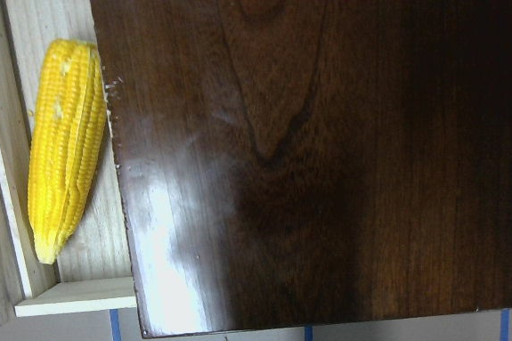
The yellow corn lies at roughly 12.1 in from the camera.
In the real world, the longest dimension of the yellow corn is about 7.1 in.
